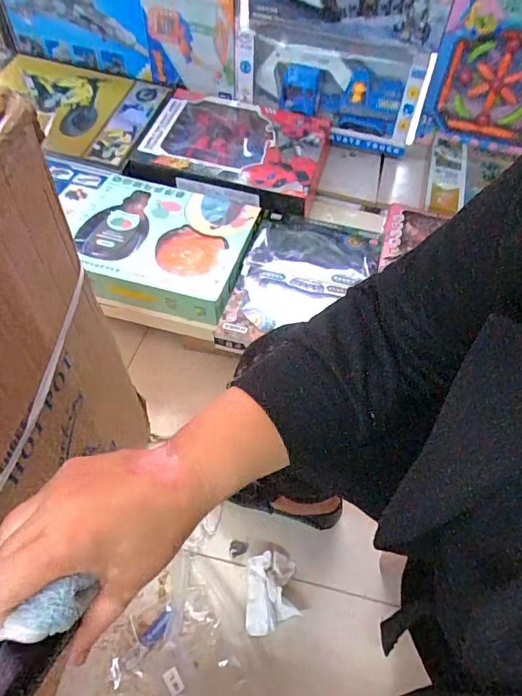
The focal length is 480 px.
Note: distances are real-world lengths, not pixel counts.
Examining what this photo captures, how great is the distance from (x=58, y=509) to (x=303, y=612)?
62.1cm

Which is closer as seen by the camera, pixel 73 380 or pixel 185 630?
pixel 73 380

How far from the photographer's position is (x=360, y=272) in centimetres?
109.5

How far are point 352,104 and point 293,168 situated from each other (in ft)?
0.959

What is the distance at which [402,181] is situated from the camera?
54.30 inches

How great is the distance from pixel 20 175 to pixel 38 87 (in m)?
1.085

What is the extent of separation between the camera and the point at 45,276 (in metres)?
0.478

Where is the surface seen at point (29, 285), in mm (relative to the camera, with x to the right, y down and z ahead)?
(-205, -55, 445)

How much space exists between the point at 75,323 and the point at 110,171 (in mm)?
746

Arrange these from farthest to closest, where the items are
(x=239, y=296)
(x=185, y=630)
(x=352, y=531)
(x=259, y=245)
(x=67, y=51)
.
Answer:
(x=67, y=51), (x=259, y=245), (x=239, y=296), (x=352, y=531), (x=185, y=630)

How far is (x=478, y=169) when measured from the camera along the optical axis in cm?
128.5

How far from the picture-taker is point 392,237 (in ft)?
3.605

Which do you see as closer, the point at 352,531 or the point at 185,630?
the point at 185,630

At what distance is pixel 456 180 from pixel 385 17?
0.459 metres

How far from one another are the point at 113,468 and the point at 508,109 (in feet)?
4.861

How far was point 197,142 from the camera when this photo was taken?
4.110 feet

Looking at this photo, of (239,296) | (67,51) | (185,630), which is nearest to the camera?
(185,630)

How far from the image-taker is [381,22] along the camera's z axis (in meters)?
1.270

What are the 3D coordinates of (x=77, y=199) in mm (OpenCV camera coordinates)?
(-403, -328, 1106)

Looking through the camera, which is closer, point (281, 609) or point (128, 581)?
point (128, 581)

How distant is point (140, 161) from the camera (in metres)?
1.186

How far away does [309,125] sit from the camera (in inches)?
52.67

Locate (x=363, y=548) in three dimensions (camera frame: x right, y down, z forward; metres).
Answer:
(0.179, 0.348, 0.819)
